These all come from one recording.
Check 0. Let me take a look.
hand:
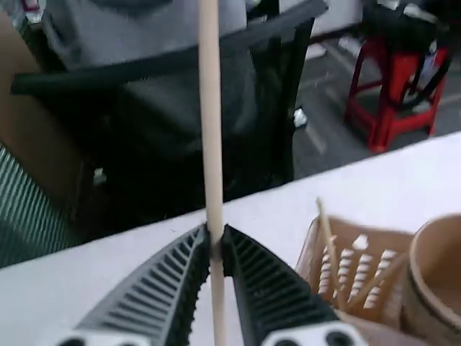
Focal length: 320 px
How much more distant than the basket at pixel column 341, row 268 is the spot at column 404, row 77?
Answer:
105.8 cm
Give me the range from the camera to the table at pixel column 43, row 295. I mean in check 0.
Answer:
44.1 cm
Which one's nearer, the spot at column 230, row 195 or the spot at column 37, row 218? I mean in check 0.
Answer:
the spot at column 230, row 195
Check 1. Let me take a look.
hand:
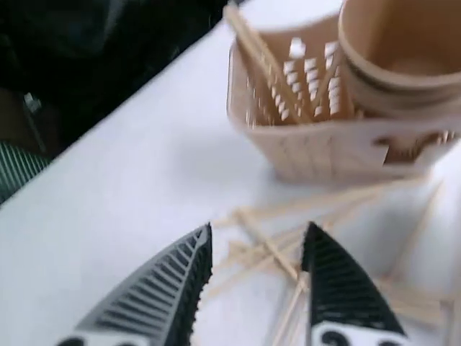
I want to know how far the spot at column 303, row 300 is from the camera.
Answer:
30.5 cm
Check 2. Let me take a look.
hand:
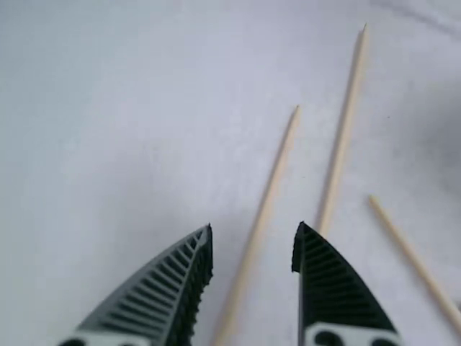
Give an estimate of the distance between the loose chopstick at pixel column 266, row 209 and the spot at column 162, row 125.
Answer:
11.0 cm
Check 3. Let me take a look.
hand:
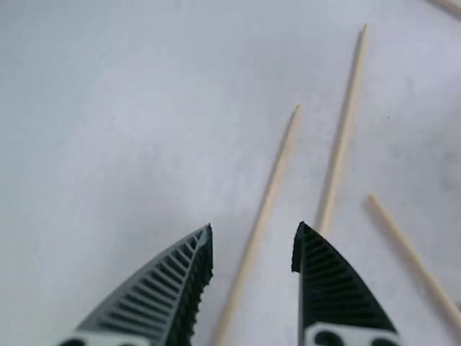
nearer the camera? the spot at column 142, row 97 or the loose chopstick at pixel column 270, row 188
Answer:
the loose chopstick at pixel column 270, row 188
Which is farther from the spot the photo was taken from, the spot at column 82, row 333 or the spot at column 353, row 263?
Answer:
the spot at column 353, row 263
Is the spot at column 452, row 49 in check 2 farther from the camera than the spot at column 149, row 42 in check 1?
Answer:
no
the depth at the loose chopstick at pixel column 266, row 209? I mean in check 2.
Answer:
19.8 cm
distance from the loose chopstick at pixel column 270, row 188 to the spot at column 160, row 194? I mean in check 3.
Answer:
7.6 cm
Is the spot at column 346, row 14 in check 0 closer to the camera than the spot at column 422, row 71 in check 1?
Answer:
no
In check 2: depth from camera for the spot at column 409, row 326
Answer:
15.3 cm
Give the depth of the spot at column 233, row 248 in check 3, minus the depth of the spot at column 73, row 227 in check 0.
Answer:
-98.6 cm
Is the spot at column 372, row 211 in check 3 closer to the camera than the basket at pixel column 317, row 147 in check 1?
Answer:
yes
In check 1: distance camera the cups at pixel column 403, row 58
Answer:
20.9 cm
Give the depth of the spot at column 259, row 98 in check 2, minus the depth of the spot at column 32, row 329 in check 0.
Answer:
-17.0 cm
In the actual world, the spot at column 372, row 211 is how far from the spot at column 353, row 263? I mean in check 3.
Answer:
3.2 cm
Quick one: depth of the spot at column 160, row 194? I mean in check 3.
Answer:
22.3 cm
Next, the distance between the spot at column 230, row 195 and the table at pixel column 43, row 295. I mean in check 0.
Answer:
49.8 cm
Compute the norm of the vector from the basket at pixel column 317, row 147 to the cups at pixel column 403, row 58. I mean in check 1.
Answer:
7.7 cm
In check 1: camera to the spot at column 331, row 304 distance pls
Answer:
8.6 cm
